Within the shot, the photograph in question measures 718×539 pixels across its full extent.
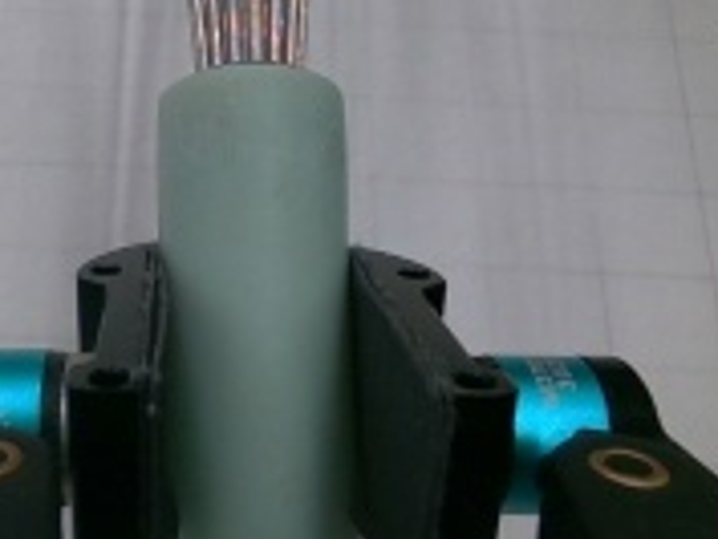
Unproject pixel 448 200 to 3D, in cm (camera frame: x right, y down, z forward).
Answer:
(1.8, -1.5, 20.0)

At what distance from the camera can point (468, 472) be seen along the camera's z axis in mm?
76

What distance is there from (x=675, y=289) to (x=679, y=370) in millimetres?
18

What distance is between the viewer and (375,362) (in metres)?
0.093

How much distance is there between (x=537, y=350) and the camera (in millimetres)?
192

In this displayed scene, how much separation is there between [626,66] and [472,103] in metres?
0.038

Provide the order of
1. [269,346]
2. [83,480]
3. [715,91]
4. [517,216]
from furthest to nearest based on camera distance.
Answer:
[715,91] → [517,216] → [269,346] → [83,480]

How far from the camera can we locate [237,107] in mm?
97

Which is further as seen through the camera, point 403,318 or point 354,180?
point 354,180

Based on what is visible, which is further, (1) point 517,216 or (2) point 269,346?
(1) point 517,216

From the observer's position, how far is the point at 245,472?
0.293 ft

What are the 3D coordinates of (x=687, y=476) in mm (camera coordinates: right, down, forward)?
(25, 16, 76)

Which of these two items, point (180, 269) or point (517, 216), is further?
point (517, 216)

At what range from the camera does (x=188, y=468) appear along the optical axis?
0.297 ft

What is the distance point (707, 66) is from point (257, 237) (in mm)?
164

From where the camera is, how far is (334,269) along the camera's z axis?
3.96 inches

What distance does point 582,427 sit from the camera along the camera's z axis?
0.269 feet

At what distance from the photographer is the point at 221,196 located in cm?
9.5

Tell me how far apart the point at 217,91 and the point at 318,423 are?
0.125ft

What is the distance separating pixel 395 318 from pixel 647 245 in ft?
0.423

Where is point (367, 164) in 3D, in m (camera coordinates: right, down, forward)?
(0.001, -0.023, 0.199)

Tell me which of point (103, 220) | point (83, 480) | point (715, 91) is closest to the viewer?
point (83, 480)
